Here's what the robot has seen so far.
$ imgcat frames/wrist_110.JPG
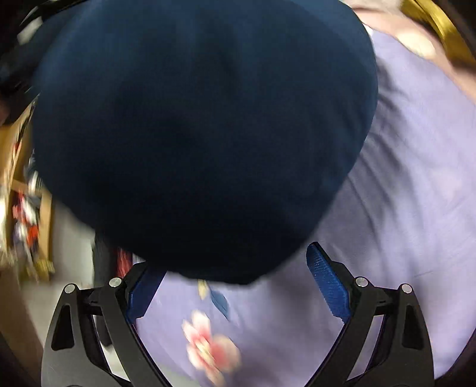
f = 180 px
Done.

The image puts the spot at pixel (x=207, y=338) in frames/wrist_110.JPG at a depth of 34.8 cm.
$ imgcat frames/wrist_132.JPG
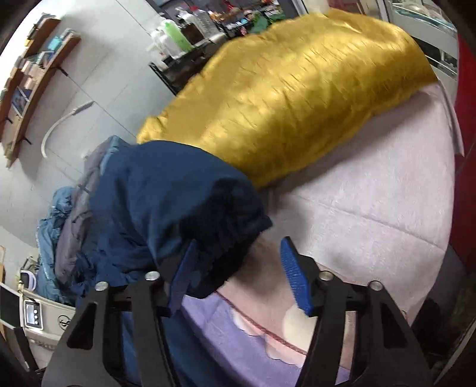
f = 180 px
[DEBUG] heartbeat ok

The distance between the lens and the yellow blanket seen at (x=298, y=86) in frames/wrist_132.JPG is 18.9 cm.
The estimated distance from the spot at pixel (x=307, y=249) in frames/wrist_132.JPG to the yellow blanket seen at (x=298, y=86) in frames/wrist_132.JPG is 19.5 cm.
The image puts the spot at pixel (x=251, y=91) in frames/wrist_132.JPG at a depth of 22.6 cm.
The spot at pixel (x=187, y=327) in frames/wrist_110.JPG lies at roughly 40.3 cm from the camera.
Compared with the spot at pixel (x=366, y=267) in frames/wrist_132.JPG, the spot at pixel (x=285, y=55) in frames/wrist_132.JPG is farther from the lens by 5.4 cm.
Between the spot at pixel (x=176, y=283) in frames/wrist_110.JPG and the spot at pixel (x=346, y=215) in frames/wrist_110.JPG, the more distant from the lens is the spot at pixel (x=176, y=283) in frames/wrist_110.JPG.
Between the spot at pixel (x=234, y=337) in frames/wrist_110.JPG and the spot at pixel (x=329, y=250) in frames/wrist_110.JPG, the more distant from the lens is the spot at pixel (x=234, y=337) in frames/wrist_110.JPG.
